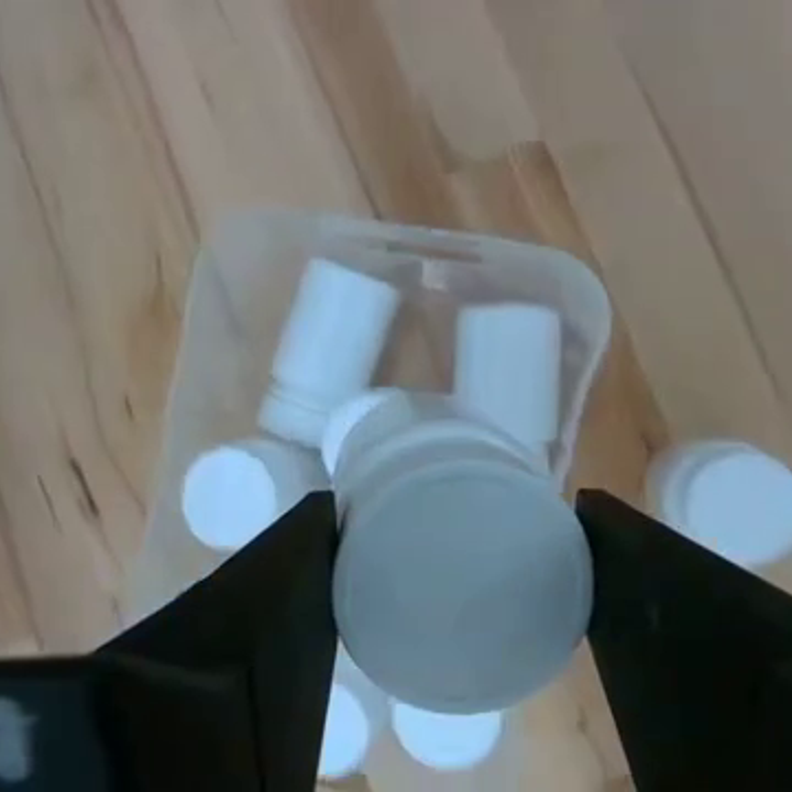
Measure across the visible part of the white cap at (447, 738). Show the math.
Real size ≈ 3.2 cm
Edges: (396, 734), (495, 743)
Apparent size = √((495 − 396)² + (743 − 734)²) = 99 px
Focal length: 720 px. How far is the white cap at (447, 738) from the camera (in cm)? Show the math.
Distance = focal length × real size ÷ apparent size = 720 × 3.2 ÷ 99 = 23.3 cm
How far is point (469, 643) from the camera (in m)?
0.10
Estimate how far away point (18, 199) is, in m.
0.34
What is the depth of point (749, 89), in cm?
28.8
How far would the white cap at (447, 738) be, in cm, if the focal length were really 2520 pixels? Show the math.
Distance = focal length × real size ÷ apparent size = 2520 × 3.2 ÷ 99 = 81.5 cm
